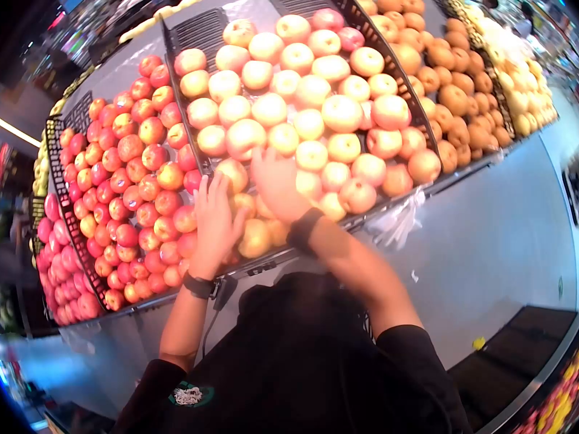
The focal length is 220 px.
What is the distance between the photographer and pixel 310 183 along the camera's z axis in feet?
1.548

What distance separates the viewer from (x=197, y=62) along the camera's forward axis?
40.0cm

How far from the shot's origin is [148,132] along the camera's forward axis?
17.18 inches

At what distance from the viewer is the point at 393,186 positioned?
49.1 cm

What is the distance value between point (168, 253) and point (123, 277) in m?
0.201

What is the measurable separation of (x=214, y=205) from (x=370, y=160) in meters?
0.350

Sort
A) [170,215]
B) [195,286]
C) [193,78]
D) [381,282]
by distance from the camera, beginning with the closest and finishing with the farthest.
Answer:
1. [381,282]
2. [195,286]
3. [193,78]
4. [170,215]

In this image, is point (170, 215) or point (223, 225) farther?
point (170, 215)

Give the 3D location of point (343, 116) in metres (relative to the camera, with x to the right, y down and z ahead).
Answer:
(0.109, -0.208, 0.415)

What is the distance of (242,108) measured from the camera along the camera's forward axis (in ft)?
1.468

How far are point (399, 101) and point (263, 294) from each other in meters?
0.590

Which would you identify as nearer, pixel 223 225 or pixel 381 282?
pixel 381 282

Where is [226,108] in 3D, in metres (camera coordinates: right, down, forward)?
(-0.141, -0.240, 0.438)

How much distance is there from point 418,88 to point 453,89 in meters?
0.149

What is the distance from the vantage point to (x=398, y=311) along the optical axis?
0.811 feet

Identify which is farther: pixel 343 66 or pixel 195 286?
pixel 343 66

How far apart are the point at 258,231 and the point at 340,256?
209mm

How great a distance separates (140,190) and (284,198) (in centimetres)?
38.0

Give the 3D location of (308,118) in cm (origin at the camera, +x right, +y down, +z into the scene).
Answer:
(4.1, -22.4, 47.0)

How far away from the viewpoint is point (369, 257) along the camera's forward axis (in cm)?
30.9

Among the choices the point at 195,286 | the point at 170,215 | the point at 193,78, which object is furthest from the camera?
the point at 170,215

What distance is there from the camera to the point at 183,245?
1.673 feet

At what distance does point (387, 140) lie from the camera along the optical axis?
0.460 metres
